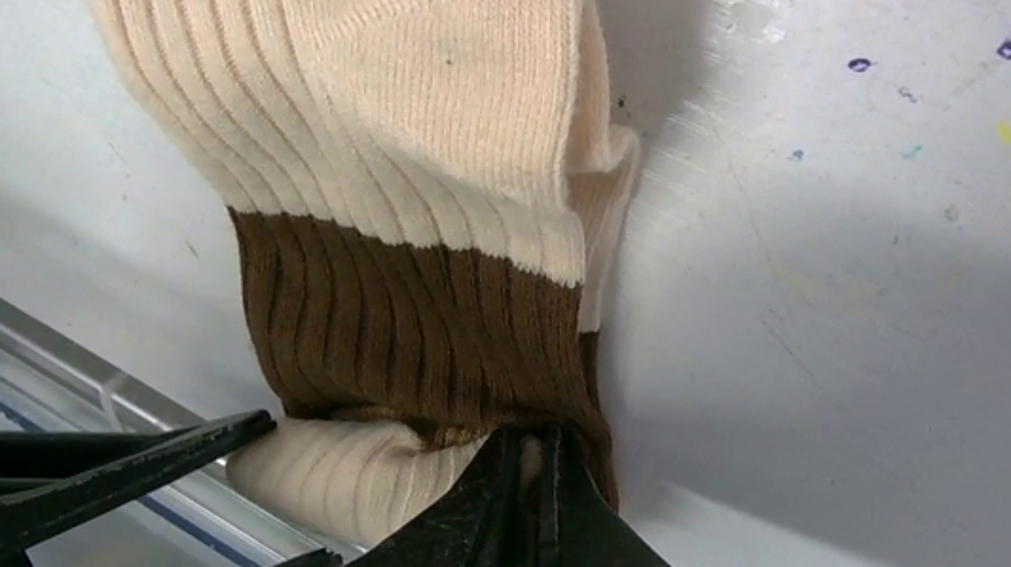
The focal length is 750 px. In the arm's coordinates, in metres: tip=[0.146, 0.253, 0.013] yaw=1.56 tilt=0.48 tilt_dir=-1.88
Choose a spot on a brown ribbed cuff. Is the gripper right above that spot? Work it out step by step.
Brown ribbed cuff: at (452, 342)
Going straight down, the gripper lands at: (551, 420)
Gap right in the image ≈ -0.014 m
Gap up in the image ≈ 0.024 m
Image right, in the arm's axes = (cos(yaw), sin(yaw)) = (cos(1.56), sin(1.56)) = (0.011, 1.000)
Image up, in the arm's axes = (-sin(yaw), cos(yaw)) = (-1.000, 0.011)
Move = gap right × image right + gap up × image up = -0.014 × (0.011, 1.000) + 0.024 × (-1.000, 0.011) = (-0.024, -0.014) m
Goal = tip + move = (0.146, 0.253) + (-0.024, -0.014) = (0.122, 0.239) m
Distance to move = √((-0.024)² + (-0.014)²) = 0.028 m
Lined up (within 0.02 m)? 0.028 ≥ 0.02, so no
